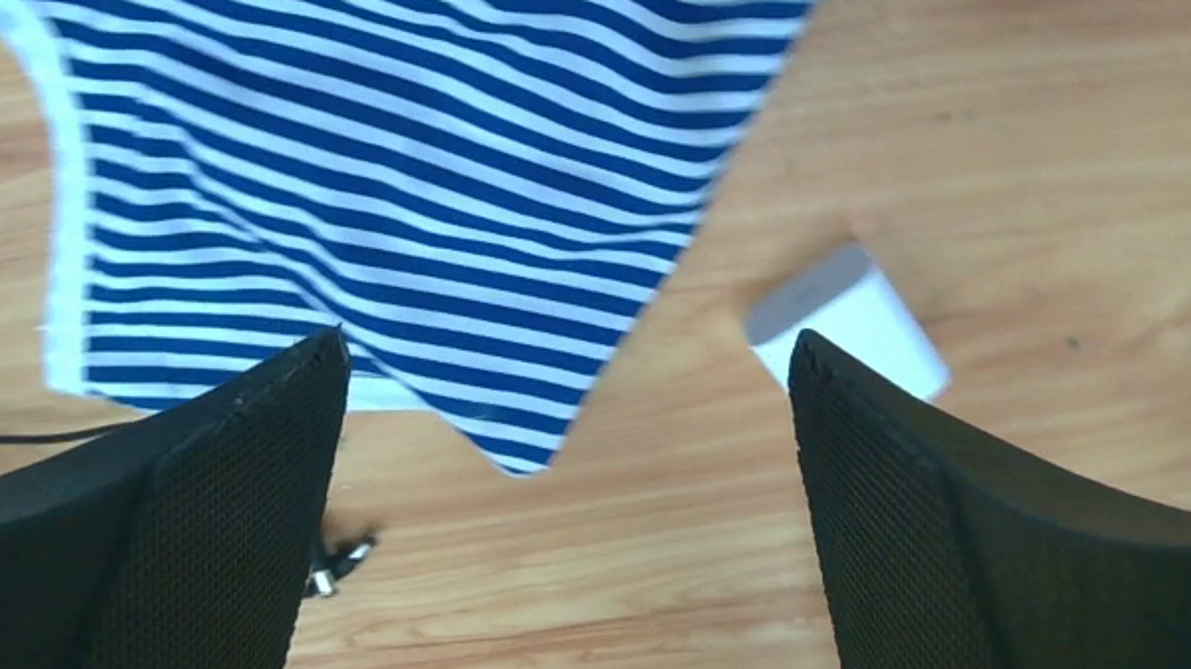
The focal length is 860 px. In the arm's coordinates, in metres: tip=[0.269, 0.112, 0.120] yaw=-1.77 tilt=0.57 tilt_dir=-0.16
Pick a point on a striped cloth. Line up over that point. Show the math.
Striped cloth: at (423, 6)
Going straight down, the gripper lands at: (588, 216)
Offset right in the picture ≈ -0.042 m
Offset up in the picture ≈ 0.056 m
Picture right, in the arm's axes = (cos(yaw), sin(yaw)) = (cos(-1.77), sin(-1.77)) = (-0.198, -0.980)
Picture up, in the arm's axes = (-sin(yaw), cos(yaw)) = (0.980, -0.198)
Move = offset right × picture right + offset up × picture up = -0.042 × (-0.198, -0.980) + 0.056 × (0.980, -0.198) = (0.063, 0.030) m
New position = tip + move = (0.269, 0.112) + (0.063, 0.030) = (0.332, 0.142) m
Distance to move = √(0.063² + 0.030²) = 0.070 m
Lined up before the move (within 0.02 m)? 0.070 ≥ 0.02, so no
